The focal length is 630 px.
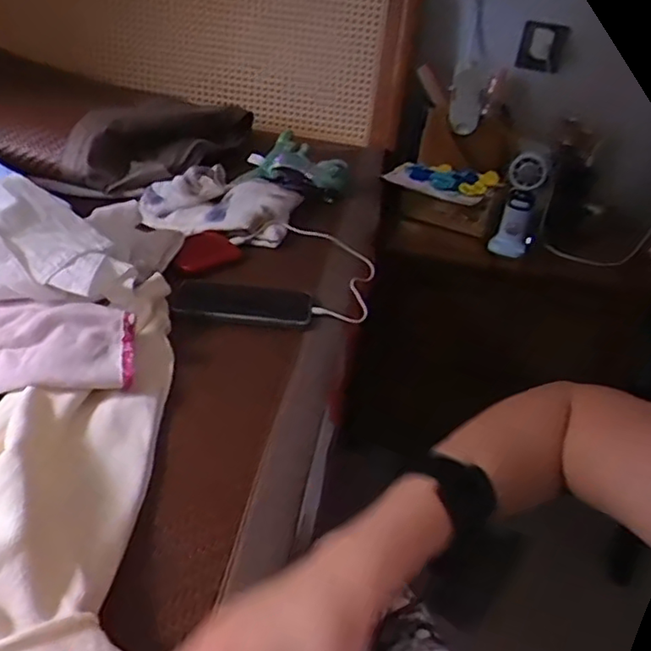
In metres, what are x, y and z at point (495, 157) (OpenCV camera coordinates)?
(0.328, -0.325, 1.209)

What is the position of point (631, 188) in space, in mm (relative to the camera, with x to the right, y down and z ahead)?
(551, -248, 1127)

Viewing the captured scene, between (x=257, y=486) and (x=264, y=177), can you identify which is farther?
(x=264, y=177)

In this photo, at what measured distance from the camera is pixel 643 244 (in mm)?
1142

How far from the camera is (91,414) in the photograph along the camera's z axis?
1.786ft

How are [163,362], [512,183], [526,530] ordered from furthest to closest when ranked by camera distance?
[512,183] > [163,362] > [526,530]

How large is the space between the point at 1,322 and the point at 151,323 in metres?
0.14

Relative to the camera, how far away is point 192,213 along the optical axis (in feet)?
2.98

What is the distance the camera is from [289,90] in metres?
1.25

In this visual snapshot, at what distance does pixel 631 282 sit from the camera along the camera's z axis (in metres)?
1.05

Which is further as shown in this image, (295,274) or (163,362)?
(295,274)

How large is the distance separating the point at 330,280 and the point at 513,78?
622 mm

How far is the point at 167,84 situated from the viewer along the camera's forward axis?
4.503ft

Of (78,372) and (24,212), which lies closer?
(78,372)

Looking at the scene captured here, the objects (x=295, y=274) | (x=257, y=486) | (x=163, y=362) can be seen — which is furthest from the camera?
(x=295, y=274)

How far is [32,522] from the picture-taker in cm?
39.5

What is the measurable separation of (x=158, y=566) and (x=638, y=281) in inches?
36.15

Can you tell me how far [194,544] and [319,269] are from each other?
511 mm

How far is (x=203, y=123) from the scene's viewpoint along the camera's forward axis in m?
1.18

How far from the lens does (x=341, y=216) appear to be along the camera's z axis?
105.8 centimetres

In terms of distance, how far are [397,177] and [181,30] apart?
554 mm

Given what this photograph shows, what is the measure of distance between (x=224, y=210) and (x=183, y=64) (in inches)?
23.40

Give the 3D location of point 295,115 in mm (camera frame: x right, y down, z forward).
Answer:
(-61, -427, 1271)
